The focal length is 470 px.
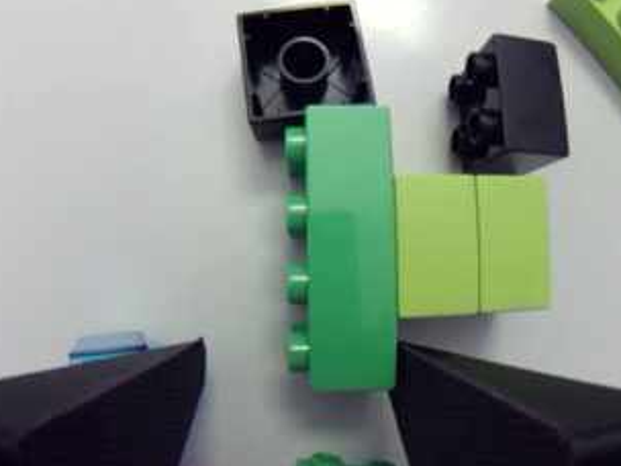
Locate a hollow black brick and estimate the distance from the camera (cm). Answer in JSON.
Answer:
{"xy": [303, 70], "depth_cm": 11.9}

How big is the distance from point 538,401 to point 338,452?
77mm

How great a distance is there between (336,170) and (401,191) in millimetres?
17

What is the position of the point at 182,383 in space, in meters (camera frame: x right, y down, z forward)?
(-0.033, 0.040, 0.115)

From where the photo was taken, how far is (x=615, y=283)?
13.0 cm

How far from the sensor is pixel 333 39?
0.122 m

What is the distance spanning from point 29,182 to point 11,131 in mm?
21

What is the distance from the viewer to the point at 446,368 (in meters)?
0.091

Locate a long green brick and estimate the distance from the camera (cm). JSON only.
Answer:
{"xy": [344, 203], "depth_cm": 11.3}

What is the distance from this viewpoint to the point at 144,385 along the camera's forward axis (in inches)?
3.49

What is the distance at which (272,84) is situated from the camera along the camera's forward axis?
0.122 metres

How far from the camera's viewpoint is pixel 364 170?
111 millimetres

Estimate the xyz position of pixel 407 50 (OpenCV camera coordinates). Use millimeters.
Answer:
(30, -56, 134)

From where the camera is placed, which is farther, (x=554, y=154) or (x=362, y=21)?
(x=362, y=21)

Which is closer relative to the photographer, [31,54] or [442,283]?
[442,283]

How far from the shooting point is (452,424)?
85mm

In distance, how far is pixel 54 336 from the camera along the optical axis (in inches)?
4.99

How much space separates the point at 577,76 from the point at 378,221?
94 mm
